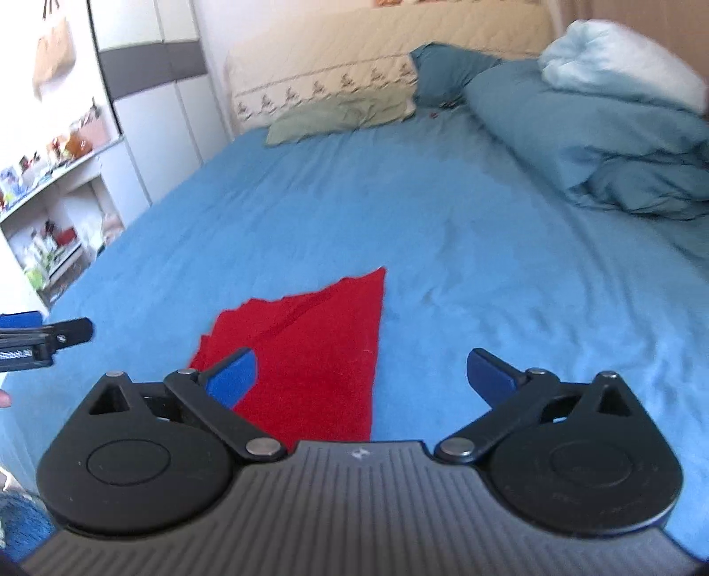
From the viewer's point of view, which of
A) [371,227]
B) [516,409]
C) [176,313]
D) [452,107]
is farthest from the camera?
[452,107]

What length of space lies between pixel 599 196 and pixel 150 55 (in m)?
1.818

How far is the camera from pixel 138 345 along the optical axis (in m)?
0.443

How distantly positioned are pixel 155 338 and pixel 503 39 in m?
1.884

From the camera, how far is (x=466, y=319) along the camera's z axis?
1.219 ft

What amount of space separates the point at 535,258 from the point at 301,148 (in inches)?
44.57

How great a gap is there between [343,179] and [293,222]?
0.246m

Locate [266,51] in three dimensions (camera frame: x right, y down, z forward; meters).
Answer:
(-0.524, -1.285, 1.451)

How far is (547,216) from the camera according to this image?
49.7cm

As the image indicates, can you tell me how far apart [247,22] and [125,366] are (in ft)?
6.325

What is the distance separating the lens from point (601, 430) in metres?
0.052

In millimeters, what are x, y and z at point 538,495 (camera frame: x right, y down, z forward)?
(30, 36, 41)

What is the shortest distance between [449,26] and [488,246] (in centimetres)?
149.9

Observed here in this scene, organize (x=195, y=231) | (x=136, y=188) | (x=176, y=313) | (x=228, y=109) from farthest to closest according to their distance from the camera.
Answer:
(x=228, y=109), (x=136, y=188), (x=195, y=231), (x=176, y=313)

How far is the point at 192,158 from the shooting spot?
1481 mm

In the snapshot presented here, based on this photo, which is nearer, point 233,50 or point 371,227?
point 371,227

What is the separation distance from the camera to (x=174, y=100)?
1.292 meters

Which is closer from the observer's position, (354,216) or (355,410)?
(355,410)

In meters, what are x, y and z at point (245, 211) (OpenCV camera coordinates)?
(-0.306, -0.186, 0.823)

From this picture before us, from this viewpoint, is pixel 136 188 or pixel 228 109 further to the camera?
pixel 228 109

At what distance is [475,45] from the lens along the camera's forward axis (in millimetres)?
1283

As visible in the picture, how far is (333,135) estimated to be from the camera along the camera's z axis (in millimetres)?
1373

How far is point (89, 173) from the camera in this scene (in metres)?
0.864
